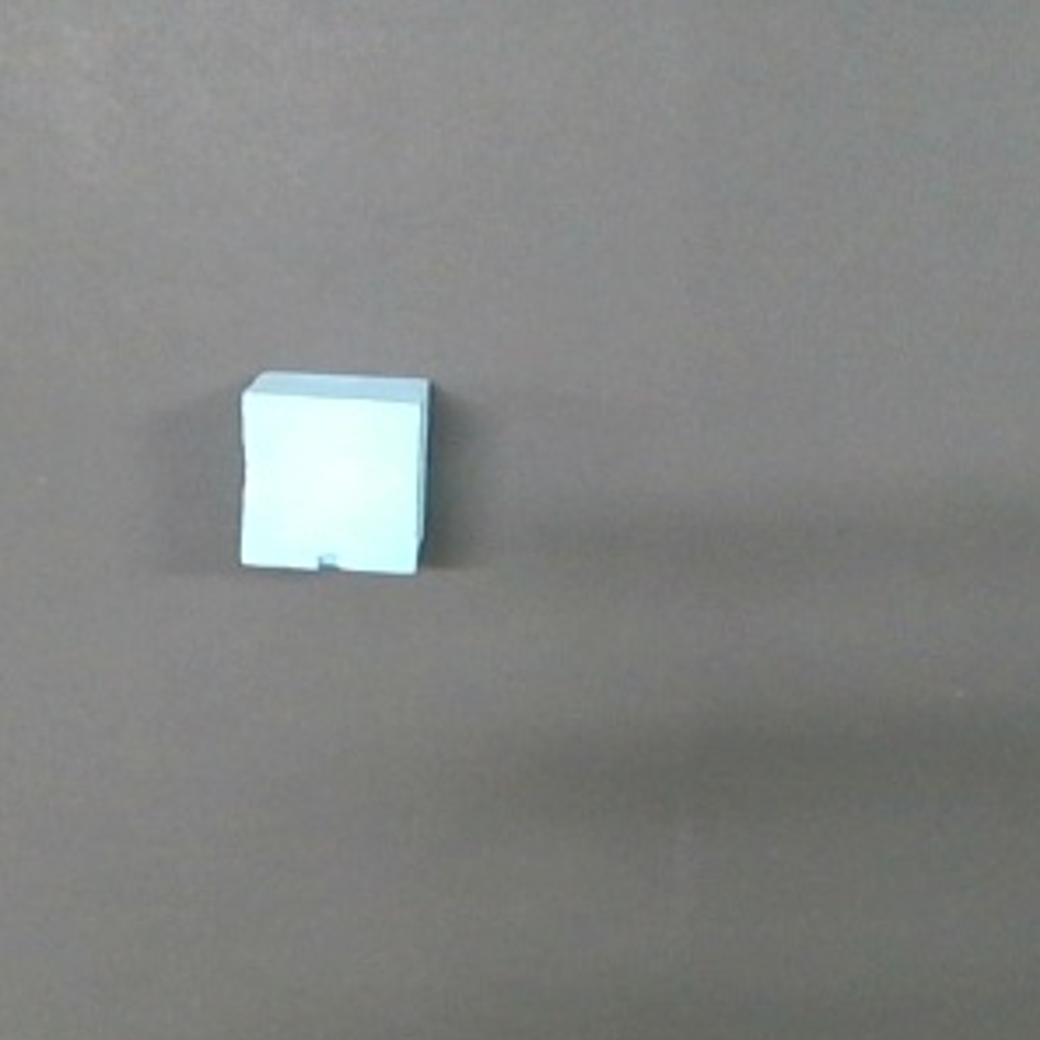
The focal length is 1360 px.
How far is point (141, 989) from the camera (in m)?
0.600
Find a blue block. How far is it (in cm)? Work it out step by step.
Location: (337, 442)
Edge pixels: (247, 469), (425, 476)
Span in pixels = √((425 - 247)² + (476 - 469)²) = 178 px
Actual span ≈ 6.2 cm
Depth = focal length × actual span / span in pixels = 1360 × 6.2 / 178 = 47.4 cm
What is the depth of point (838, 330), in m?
0.503
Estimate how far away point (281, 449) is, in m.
0.464
